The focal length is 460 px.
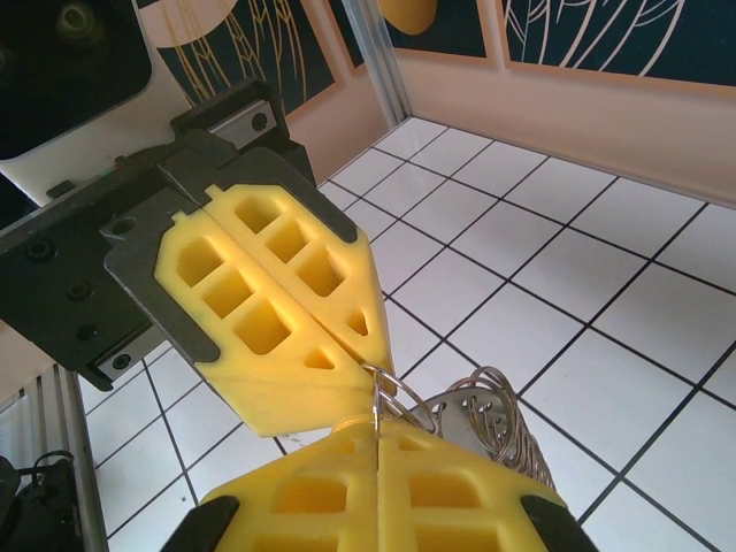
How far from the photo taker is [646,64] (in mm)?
462

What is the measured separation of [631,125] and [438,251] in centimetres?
26.3

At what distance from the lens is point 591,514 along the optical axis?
1.097ft

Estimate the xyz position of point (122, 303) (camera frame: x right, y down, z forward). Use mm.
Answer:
(-73, 7, 135)

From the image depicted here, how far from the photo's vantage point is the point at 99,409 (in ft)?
1.998

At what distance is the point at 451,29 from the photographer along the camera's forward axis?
0.646m

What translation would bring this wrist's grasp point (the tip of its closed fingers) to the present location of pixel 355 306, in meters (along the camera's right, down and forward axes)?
(-0.005, -0.029, 0.011)

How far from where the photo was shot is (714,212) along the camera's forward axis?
46.6 cm

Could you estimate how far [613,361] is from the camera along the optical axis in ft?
1.322

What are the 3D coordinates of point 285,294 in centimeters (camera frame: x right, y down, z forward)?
(-1.9, 0.3, 10.4)

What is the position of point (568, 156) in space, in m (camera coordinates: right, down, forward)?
(0.274, -0.169, 0.617)

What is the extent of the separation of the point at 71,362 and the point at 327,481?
10.2 cm

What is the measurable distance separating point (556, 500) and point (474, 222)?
1.791ft

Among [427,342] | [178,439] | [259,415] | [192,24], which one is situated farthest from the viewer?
[192,24]

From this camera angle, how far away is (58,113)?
0.097 metres

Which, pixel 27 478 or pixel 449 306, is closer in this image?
pixel 449 306

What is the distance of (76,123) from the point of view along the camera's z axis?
0.101 metres

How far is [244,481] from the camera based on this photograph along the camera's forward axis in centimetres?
6.8

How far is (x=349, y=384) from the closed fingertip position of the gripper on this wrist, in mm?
14

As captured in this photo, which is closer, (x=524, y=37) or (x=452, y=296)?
(x=452, y=296)

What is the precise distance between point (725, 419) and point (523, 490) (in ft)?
1.257

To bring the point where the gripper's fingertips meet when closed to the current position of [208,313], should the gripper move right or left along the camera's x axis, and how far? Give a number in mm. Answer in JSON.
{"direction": "left", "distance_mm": 37}

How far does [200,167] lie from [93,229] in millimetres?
32

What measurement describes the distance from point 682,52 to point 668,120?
72 mm

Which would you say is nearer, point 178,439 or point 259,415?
point 259,415

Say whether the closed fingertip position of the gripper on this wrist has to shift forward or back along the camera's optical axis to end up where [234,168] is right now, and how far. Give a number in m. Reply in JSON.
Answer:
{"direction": "forward", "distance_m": 0.026}

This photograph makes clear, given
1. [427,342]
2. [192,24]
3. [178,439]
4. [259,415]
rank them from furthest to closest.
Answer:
[192,24]
[178,439]
[427,342]
[259,415]
